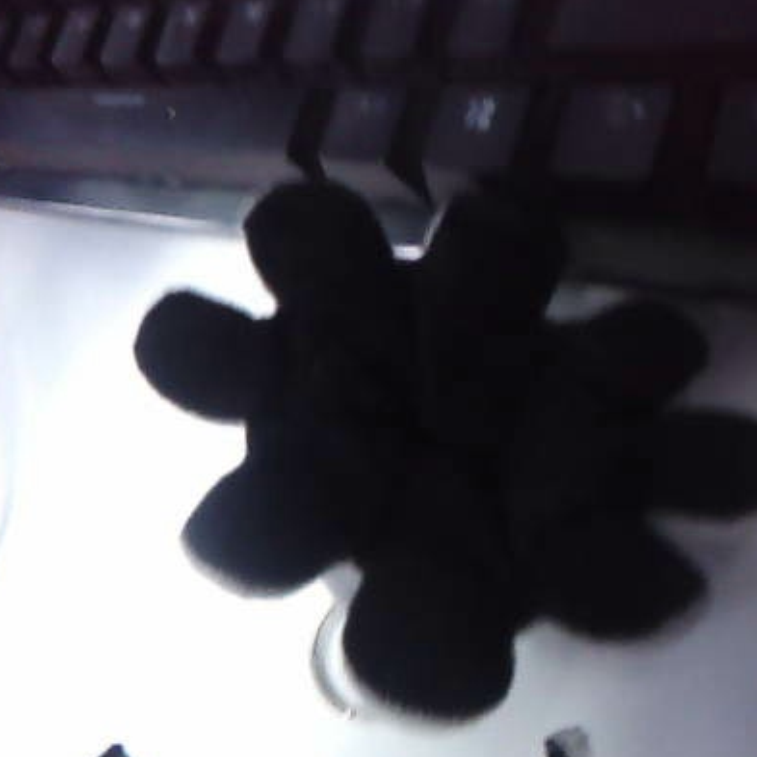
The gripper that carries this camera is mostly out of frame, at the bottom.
From the end effector fingertips to the keyboard at (426, 83) it is eleven centimetres.
To reach the octopus at (445, 451), the hand has to go right.
The axial distance from the jaws to the octopus at (445, 451) is four centimetres.
In the wrist camera image, pointing straight at the octopus at (445, 451) requires the gripper to move up.
